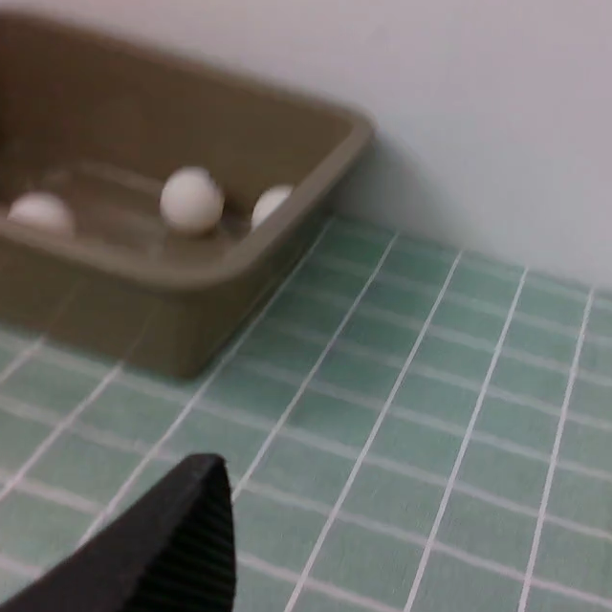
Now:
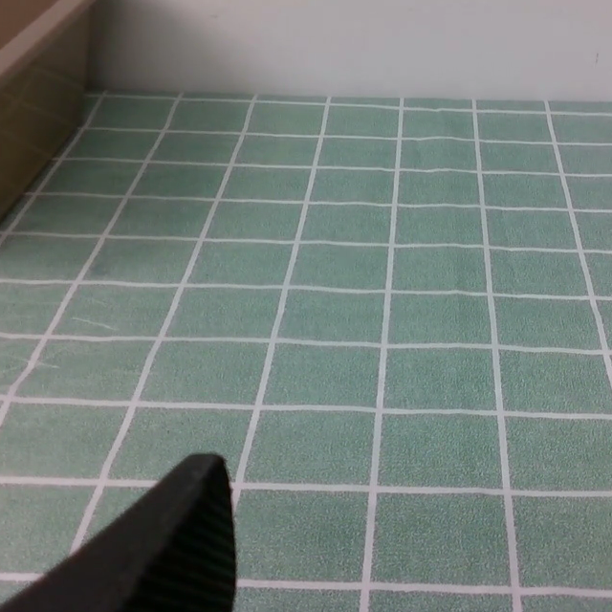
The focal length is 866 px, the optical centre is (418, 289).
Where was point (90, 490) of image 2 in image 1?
hidden
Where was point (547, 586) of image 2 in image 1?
out of view
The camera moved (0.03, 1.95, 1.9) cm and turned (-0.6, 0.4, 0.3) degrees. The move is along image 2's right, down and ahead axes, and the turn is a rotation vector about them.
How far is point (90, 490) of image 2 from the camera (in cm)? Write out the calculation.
In image 1: hidden, so can't triangulate
Estimated depth ≈ 30.6 cm
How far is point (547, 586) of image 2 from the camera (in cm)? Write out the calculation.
In image 1: out of view, so can't triangulate
Estimated depth ≈ 27.9 cm
